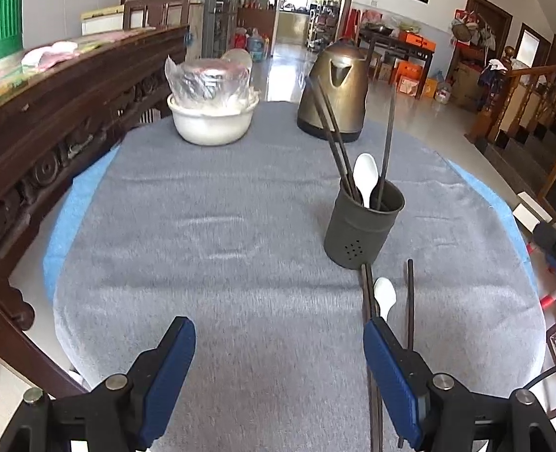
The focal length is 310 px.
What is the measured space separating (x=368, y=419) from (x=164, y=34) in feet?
3.057

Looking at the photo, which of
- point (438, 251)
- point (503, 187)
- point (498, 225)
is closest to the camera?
point (438, 251)

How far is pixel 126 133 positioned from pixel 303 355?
563 mm

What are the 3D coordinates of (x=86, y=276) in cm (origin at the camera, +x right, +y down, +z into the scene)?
(-23.3, 5.8, 31.4)

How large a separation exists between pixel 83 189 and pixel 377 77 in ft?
14.433

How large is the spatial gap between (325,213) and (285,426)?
1.019ft

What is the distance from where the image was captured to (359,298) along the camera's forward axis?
0.347m

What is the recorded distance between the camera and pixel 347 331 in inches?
12.31

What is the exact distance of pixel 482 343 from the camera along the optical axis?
12.21 inches

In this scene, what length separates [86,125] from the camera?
1.525 ft

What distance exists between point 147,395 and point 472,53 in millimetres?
5565

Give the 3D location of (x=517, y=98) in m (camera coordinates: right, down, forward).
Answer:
(2.461, -1.363, 2.206)

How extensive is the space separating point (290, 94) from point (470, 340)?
2.836 m

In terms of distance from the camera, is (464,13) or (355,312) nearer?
(355,312)

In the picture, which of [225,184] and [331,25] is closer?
[225,184]

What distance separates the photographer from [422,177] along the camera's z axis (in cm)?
60.0

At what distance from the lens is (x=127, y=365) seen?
249mm

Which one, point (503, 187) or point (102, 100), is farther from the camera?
point (503, 187)

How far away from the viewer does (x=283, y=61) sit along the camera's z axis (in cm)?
389.1

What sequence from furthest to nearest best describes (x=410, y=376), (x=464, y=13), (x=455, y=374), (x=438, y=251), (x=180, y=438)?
(x=464, y=13) > (x=438, y=251) > (x=455, y=374) > (x=180, y=438) > (x=410, y=376)

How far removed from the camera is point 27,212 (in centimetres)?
34.7

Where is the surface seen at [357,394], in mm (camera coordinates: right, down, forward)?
(79, 165, 259)

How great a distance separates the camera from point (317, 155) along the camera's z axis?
1.950ft
